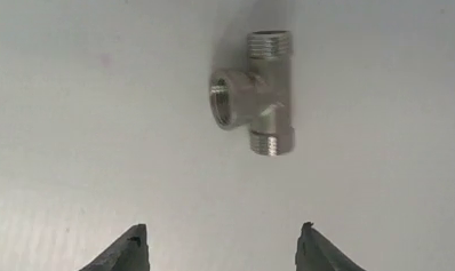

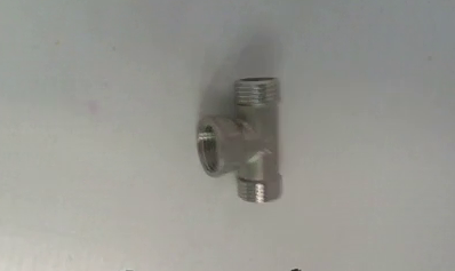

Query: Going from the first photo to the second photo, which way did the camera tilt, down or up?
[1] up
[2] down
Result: 1
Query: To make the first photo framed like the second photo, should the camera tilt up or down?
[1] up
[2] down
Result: 1
